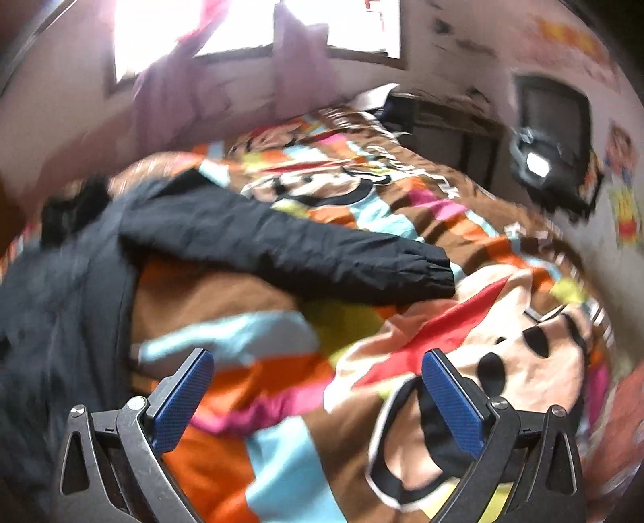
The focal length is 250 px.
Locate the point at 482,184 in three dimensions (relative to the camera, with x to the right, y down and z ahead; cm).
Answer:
(135.0, -78.4, 158.5)

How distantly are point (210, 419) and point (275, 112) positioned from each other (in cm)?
130.7

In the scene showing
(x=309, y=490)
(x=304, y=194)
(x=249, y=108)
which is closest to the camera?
(x=309, y=490)

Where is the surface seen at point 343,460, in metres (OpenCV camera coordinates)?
(0.018, 0.124, 0.137)

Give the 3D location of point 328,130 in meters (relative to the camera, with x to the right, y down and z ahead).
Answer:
(0.043, -0.596, 0.856)

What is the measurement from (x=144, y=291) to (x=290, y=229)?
18.1cm

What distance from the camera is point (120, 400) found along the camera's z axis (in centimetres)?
12.7

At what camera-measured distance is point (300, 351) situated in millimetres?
224

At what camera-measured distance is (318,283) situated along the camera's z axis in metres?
0.272

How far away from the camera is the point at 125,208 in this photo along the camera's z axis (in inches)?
9.88

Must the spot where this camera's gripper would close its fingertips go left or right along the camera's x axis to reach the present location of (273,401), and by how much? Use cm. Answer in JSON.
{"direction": "left", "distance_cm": 3.7}

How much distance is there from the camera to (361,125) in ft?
2.904

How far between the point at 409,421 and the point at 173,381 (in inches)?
6.50

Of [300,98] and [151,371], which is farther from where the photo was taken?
[300,98]

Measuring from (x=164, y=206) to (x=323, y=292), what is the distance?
0.735ft

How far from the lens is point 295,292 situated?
0.881 feet

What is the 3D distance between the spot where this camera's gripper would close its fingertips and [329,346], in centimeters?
11.9

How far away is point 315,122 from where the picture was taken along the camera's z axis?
93.9cm

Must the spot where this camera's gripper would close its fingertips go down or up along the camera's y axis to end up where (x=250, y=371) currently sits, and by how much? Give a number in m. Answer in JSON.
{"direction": "down", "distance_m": 0.037}

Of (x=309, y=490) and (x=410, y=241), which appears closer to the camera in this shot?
(x=309, y=490)

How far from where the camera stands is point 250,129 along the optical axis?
1.017 m

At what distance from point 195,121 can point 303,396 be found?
1249 mm

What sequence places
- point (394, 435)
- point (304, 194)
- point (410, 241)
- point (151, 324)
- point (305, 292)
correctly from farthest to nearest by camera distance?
1. point (304, 194)
2. point (410, 241)
3. point (305, 292)
4. point (151, 324)
5. point (394, 435)

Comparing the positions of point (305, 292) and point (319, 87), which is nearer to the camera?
point (305, 292)

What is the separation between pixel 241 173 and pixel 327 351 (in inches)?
17.11

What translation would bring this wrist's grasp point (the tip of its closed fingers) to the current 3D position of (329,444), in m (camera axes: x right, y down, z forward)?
(0.007, 0.073, 0.010)

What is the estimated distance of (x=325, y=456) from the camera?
0.135 meters
